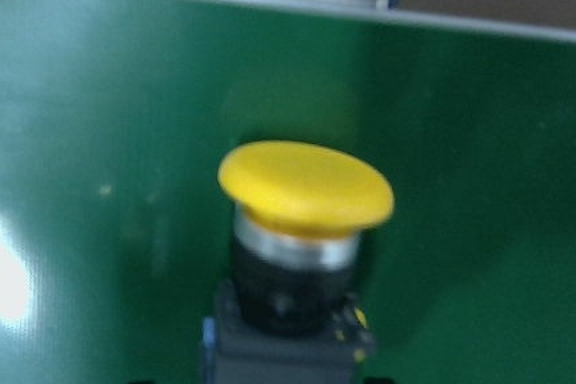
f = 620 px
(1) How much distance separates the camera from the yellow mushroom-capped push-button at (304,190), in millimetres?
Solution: 136 millimetres
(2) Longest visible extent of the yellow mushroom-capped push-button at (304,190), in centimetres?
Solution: 4.0 centimetres
